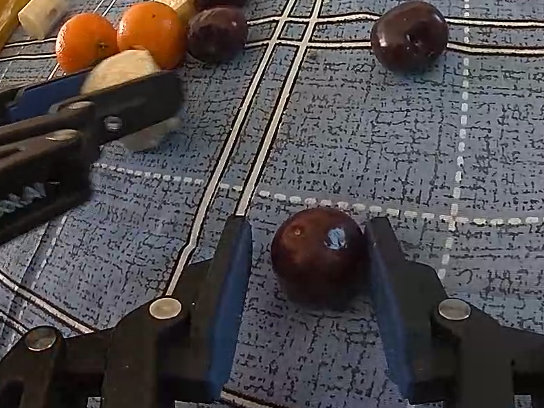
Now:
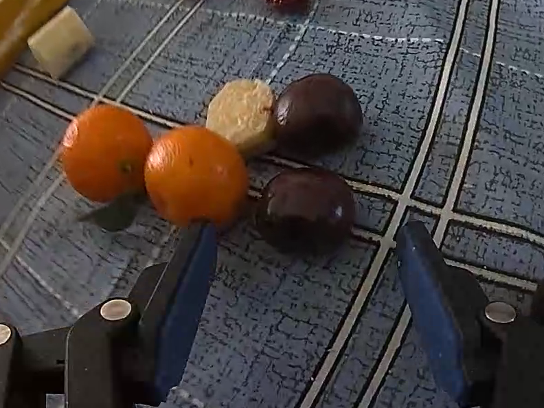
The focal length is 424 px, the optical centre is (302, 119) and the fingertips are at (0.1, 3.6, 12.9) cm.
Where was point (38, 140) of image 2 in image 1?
[34, 76]
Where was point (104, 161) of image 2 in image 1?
[85, 41]
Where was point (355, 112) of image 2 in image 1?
out of view
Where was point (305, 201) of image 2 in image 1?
[213, 18]
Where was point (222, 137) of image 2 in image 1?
[160, 5]
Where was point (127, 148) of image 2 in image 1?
[100, 33]
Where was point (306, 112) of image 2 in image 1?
out of view
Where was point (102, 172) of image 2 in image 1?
[85, 49]
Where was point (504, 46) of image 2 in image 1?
out of view
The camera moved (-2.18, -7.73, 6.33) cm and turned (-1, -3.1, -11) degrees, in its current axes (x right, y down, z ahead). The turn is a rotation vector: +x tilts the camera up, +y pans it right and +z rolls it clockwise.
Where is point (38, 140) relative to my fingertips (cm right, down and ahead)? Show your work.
In image 1: (34, 76)
Lens distortion: too large to triangulate
Depth ≈ 18.8 cm
Right of the camera ≈ -13.7 cm
Down from the camera ≈ 1.1 cm
Offset = (right, down, depth) - fingertips = (-13.7, 1.1, 18.8) - (0.1, 3.6, 12.9) = (-13.8, -2.5, 5.9) cm
If I closed now, would that point be between the fingertips? no
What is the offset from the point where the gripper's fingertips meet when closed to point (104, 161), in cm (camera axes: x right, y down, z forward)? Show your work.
In image 1: (85, 41)
Lens distortion: too large to triangulate
Depth ≈ 13.6 cm
Right of the camera ≈ -7.0 cm
Down from the camera ≈ 1.5 cm
Offset = (right, down, depth) - fingertips = (-7.0, 1.5, 13.6) - (0.1, 3.6, 12.9) = (-7.1, -2.1, 0.7) cm
If I closed now, would that point be between the fingertips? no
